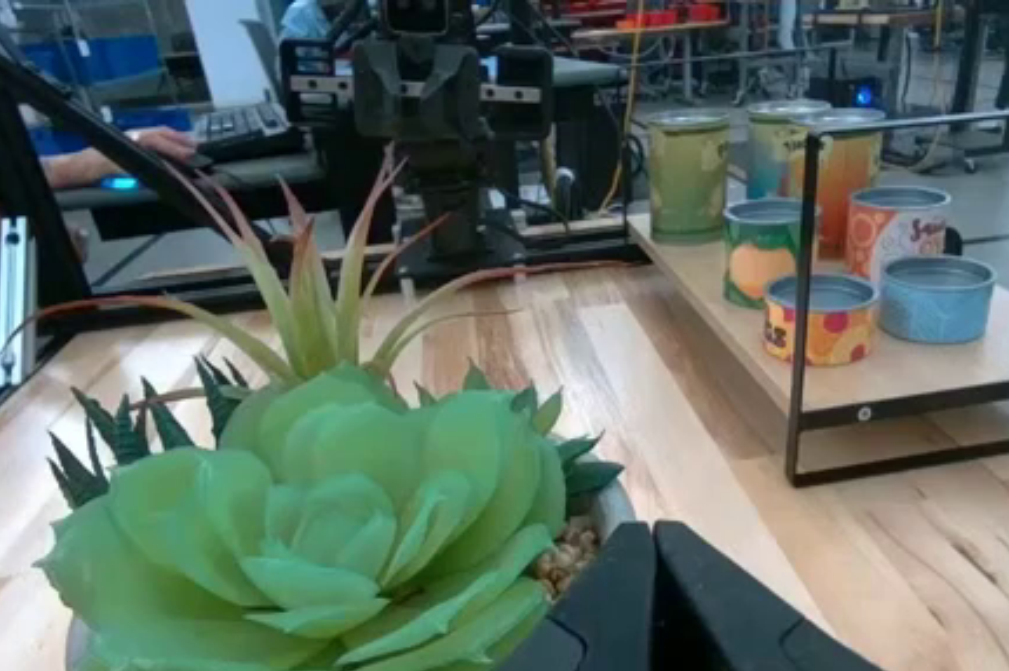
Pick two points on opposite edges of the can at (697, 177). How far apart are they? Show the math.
Physical span ≈ 6.2 cm
Edge pixels: (651, 177), (726, 177)
Apparent span = 726 - 651 = 75 px
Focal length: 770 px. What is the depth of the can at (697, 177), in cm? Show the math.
Distance from the camera = focal length * physical span / apparent span = 770 * 6.2 / 75 = 63.7 cm
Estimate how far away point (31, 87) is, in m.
0.661
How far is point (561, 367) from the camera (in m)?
0.546
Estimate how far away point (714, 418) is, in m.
0.467
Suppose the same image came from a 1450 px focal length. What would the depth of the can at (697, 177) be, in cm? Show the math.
Distance from the camera = focal length * physical span / apparent span = 1450 * 6.2 / 75 = 119.9 cm
